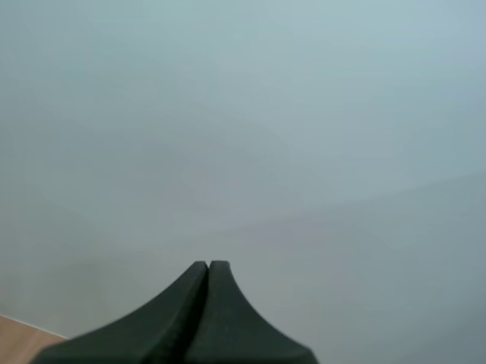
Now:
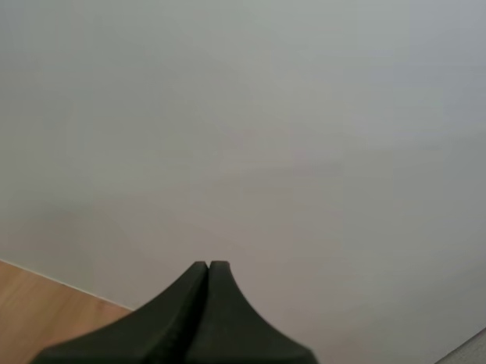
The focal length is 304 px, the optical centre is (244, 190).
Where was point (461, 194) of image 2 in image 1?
[462, 234]
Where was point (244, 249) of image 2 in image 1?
[255, 298]
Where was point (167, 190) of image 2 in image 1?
[178, 245]
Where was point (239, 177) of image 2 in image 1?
[246, 229]
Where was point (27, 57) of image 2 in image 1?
[52, 134]
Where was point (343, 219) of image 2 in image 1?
[350, 264]
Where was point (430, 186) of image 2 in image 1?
[430, 227]
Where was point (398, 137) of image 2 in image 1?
[393, 183]
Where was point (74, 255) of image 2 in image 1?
[90, 311]
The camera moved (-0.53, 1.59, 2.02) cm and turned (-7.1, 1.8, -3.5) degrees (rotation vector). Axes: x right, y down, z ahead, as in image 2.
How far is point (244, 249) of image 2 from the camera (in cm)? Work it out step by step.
Same point in image 1: (255, 298)
Lens distortion: small
With the camera's turn undone = (255, 298) rotated by (7.1, -1.8, 3.5) degrees = (240, 257)
Shift in y = 257 - 249 = 8 px, too small to triangulate
Estimated depth ≈ 40.2 cm
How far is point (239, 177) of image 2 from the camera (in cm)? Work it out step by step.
Same point in image 1: (246, 229)
Lens distortion: small
With the camera's turn undone = (246, 229) rotated by (7.1, -1.8, 3.5) degrees = (235, 191)
Shift in y = 191 - 177 = 14 px
Pixels from centre = 191 - 190 = 1 px
Depth = (focal length · move down - pixels from centre · move ahead) / shift = (304 · 1.59 - 1 · 2.02) / 14 = (483.36 - 2.02) / 14 = 481.34 / 14 = 34.4 cm
